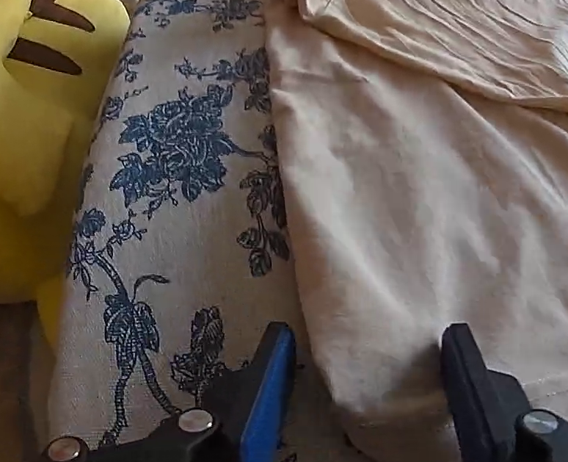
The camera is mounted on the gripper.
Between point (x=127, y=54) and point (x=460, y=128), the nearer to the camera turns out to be point (x=460, y=128).
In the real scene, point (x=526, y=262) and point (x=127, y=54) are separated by 20 centimeters, point to point.
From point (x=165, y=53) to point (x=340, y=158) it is 11 centimeters.
